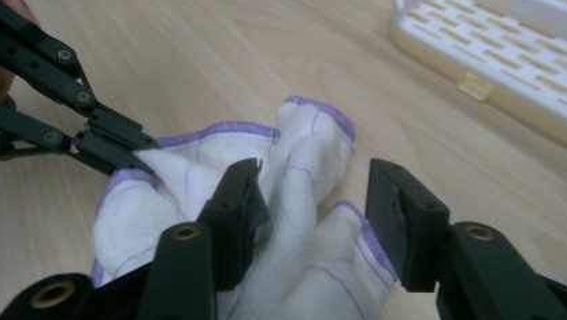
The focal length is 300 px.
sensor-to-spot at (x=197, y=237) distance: 6.4 cm
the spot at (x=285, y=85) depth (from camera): 20.3 cm
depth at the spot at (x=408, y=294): 12.4 cm
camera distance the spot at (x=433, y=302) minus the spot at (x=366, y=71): -7.2 cm
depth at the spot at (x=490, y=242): 6.2 cm
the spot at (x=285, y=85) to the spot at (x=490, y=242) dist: 16.3 cm
